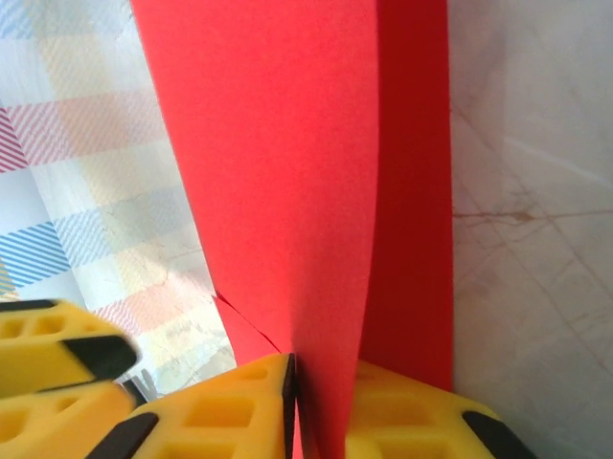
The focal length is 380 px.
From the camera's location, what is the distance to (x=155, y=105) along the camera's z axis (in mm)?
129

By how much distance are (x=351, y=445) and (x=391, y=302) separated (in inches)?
1.00

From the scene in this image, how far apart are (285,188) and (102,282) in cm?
36.0

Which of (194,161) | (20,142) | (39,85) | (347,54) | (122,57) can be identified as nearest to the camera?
(347,54)

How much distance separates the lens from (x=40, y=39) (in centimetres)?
22.0

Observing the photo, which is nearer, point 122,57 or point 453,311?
point 453,311

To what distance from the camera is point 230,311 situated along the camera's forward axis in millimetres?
135

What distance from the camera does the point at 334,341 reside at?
0.07m

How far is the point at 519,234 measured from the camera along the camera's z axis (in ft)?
0.17

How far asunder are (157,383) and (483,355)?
13.18 inches

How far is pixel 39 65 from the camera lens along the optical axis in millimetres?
247

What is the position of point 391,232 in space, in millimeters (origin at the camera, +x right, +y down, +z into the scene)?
(15, 0, 64)

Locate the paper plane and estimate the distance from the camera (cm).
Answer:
(288,191), 8.1 cm

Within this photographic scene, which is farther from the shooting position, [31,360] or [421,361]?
[31,360]

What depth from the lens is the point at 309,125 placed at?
2.72 inches

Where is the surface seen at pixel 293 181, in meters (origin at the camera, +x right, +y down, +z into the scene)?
(-0.002, -0.010, 0.079)

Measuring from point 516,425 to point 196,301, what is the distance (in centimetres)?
13.5

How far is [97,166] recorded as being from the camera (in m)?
0.22
